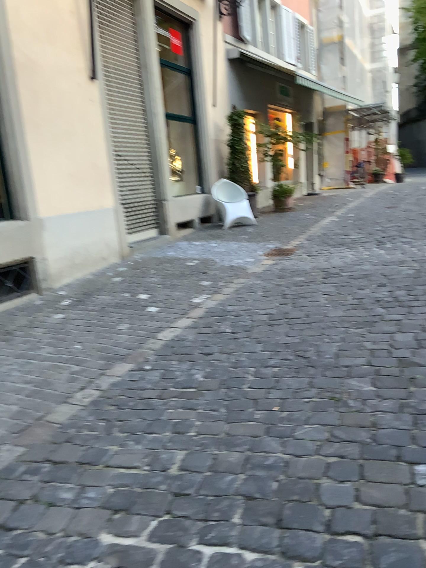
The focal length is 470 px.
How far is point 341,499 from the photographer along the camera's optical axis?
1686 millimetres

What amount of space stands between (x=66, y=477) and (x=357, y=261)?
12.1 ft

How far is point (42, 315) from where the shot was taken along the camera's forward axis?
14.0ft

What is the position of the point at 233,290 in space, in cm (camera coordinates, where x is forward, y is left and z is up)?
(450, -20, -12)

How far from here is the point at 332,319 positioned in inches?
133

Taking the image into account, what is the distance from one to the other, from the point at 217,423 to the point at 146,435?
13.9 inches

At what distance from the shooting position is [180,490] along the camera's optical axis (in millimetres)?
1876

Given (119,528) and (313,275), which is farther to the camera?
(313,275)

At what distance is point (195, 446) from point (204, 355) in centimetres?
104

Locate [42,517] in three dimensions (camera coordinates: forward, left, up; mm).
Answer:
(1862, 672, -946)

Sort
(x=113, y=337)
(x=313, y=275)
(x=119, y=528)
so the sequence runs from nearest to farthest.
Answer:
(x=119, y=528) → (x=113, y=337) → (x=313, y=275)

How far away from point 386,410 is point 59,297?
11.5 ft

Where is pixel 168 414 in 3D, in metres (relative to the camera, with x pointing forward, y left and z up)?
(2.47, 0.23, -0.72)

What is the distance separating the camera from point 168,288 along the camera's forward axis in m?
4.77

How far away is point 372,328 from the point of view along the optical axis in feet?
10.2

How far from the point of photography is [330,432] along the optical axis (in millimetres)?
2080

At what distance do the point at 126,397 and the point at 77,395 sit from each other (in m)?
0.33

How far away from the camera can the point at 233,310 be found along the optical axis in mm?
3934

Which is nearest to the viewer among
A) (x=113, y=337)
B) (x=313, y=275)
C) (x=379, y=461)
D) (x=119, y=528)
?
(x=119, y=528)

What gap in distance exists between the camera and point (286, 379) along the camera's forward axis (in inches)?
104

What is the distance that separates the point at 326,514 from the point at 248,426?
2.18 feet
